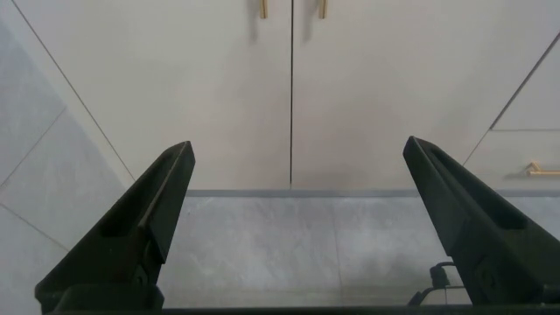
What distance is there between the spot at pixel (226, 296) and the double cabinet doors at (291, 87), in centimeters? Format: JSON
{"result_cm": 48.0}
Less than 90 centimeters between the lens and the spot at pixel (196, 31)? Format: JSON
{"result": true}
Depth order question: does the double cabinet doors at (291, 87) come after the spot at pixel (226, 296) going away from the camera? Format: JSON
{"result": false}
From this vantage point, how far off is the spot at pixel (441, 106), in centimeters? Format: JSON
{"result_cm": 52.9}
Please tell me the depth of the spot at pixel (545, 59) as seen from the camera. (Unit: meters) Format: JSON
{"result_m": 0.457}
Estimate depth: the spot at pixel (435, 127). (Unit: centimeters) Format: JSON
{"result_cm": 56.8}
